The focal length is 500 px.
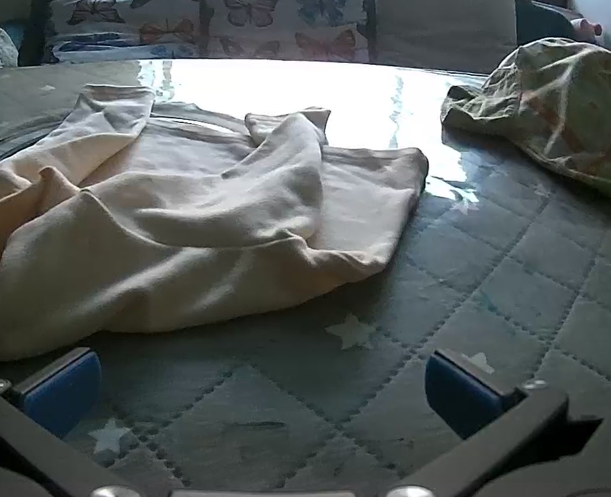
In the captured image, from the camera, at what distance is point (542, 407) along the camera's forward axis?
7.9cm

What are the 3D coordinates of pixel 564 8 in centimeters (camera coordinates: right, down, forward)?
(133.2, -118.3, 208.0)

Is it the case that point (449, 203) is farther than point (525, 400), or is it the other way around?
point (449, 203)

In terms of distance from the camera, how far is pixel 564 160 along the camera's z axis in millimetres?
389

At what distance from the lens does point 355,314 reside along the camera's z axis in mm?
244

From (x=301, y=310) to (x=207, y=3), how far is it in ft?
5.712

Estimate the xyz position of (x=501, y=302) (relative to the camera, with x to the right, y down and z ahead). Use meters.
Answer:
(0.106, 0.030, 0.257)

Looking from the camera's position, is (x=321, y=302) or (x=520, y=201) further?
(x=520, y=201)

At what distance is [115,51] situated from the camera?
156.1 centimetres

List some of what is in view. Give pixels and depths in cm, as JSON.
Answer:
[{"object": "cream garment", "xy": [161, 237], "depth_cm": 24.2}]

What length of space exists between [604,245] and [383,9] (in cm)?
169.8

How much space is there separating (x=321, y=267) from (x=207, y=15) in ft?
5.672

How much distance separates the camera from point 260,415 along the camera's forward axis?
19.0 cm

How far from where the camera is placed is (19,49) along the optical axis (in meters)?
1.572

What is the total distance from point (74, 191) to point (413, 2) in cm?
183.0

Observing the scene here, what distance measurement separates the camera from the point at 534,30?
6.073 feet

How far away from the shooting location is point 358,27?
1.746 meters
